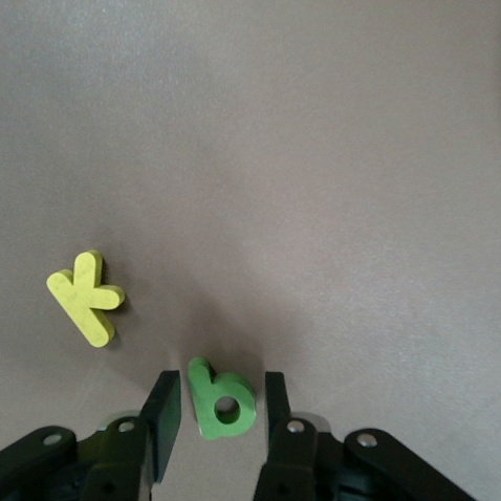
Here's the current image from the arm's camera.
State the gripper-frame displacement from the fingertips to the green letter located at column 219, row 400.
left by 1 mm, then up by 4 mm, then forward by 0 mm
